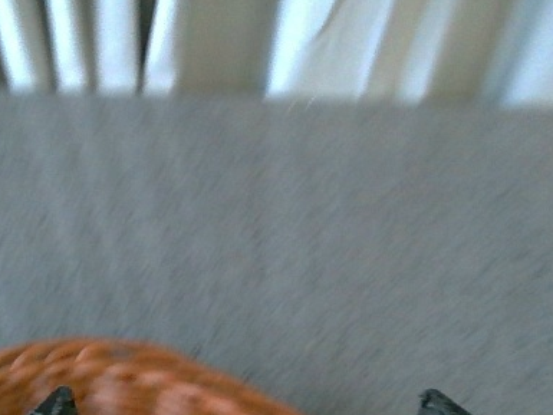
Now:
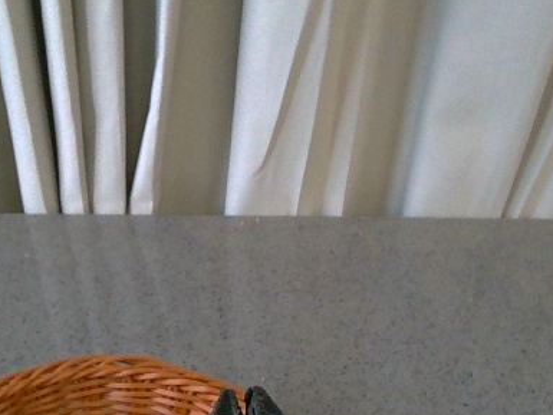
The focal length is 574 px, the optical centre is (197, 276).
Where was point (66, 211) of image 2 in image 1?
[61, 85]
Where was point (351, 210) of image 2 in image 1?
[436, 90]
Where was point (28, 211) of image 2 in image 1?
[12, 85]
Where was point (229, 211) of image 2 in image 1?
[274, 86]
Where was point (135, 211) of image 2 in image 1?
[151, 85]
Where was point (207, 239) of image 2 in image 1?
[243, 129]
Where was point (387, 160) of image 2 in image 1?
[496, 22]
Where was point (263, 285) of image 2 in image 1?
[316, 199]
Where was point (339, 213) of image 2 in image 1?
[420, 94]
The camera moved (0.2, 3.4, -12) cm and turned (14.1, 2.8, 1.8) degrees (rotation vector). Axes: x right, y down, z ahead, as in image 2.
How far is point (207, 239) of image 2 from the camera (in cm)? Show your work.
Same point in image 1: (243, 129)
Lens distortion: small
With the camera's turn undone = (243, 129) rotated by (-14.1, -2.8, -1.8) degrees = (211, 273)
Shift in y = 273 - 239 = 34 px
Pixels from centre = 273 - 276 = -3 px
Depth = (focal length × move down - pixels from centre × move ahead) / shift = (574 × 3.4 - (-3) × (-12)) / 34 = (1951.6 - 36) / 34 = 1915.6 / 34 = 56.3 cm
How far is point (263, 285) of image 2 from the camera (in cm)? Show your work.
Same point in image 1: (316, 199)
Lens distortion: small
With the camera's turn undone = (316, 199) rotated by (-14.1, -2.8, -1.8) degrees = (286, 338)
Shift in y = 338 - 285 = 53 px
Pixels from centre = 338 - 276 = 62 px
Depth = (focal length × move down - pixels from centre × move ahead) / shift = (574 × 3.4 - 62 × (-12)) / 53 = (1951.6 - (-744)) / 53 = 2695.6 / 53 = 50.9 cm
